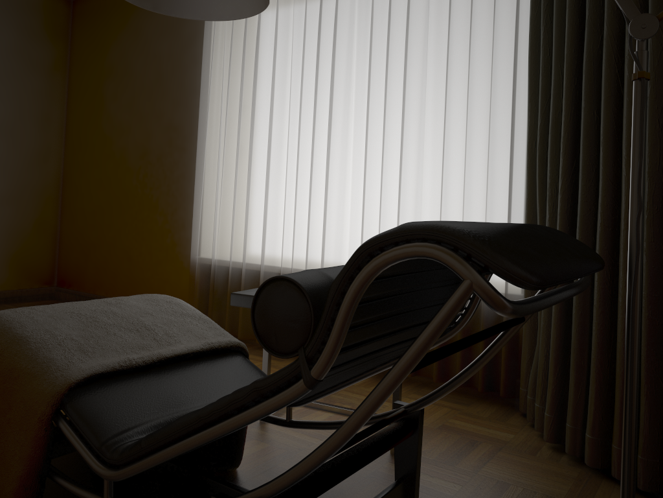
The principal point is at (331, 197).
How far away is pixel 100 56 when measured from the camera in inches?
177

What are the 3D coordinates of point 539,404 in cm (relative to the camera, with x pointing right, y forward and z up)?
(78, 215, -78)

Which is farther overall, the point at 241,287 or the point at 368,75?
the point at 241,287

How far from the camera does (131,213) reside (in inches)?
164

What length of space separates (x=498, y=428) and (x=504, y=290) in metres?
0.60

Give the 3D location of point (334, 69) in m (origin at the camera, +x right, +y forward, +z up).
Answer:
(0.02, 3.08, 0.69)

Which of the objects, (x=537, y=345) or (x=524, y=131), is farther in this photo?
(x=524, y=131)

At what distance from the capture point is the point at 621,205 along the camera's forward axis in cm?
187

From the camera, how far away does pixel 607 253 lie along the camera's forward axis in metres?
1.86

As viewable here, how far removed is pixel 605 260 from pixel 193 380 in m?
1.33

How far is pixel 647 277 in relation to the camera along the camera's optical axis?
1.72m

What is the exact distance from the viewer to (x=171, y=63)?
3999 millimetres

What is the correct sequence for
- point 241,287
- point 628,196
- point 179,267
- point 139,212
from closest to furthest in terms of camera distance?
point 628,196
point 241,287
point 179,267
point 139,212

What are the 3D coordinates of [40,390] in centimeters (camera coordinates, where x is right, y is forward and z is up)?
(-63, 123, -42)

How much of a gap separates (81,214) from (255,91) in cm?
206

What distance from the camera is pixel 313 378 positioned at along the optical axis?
2.77ft

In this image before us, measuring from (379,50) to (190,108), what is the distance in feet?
5.00

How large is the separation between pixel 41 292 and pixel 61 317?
353cm

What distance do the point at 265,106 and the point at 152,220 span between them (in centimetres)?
129

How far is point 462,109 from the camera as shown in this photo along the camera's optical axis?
269cm

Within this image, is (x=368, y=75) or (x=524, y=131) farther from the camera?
(x=368, y=75)

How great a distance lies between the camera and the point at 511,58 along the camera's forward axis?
2571mm

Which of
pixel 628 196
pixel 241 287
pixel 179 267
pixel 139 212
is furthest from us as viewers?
pixel 139 212
